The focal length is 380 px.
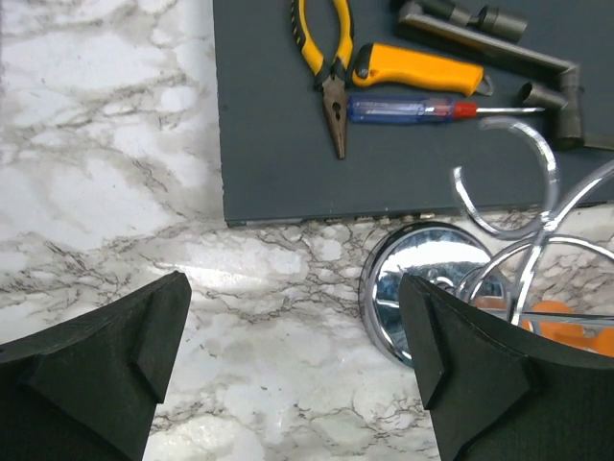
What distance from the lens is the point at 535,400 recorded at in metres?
0.062

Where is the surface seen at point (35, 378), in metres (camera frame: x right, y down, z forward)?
(-0.049, 0.026, 0.067)

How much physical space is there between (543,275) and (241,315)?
31.9cm

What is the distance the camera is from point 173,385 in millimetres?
326

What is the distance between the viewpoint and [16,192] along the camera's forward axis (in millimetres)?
328

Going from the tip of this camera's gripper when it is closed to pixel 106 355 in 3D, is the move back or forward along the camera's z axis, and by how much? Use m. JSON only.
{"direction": "back", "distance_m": 0.059}

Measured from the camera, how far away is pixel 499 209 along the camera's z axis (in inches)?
15.25

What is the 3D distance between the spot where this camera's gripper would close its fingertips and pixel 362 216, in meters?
0.207

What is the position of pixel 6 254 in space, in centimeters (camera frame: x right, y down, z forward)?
(-26.2, 1.6, 32.0)

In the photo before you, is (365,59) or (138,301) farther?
(365,59)

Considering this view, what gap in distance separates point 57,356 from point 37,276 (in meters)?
0.310

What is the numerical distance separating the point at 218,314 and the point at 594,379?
320mm

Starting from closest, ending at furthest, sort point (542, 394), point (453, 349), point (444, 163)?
point (542, 394)
point (453, 349)
point (444, 163)

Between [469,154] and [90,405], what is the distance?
0.357 meters

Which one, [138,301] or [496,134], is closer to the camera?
[138,301]

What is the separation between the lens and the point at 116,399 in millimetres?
95

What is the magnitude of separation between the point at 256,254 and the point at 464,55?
0.279 meters

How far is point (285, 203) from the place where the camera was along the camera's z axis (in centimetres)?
32.0

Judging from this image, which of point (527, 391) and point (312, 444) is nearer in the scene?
point (527, 391)

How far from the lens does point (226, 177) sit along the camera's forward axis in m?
0.315

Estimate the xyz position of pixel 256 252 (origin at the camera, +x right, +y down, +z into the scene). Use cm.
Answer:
(-5.0, 1.6, 35.4)

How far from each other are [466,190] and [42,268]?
0.385 metres

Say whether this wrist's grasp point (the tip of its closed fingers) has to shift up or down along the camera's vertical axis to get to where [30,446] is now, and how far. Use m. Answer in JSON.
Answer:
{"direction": "down", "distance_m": 0.020}

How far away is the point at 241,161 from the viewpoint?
319 millimetres

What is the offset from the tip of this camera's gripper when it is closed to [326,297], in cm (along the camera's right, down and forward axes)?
(2.2, 4.0, 20.9)

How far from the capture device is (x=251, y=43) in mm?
335

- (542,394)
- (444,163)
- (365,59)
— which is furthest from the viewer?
(444,163)
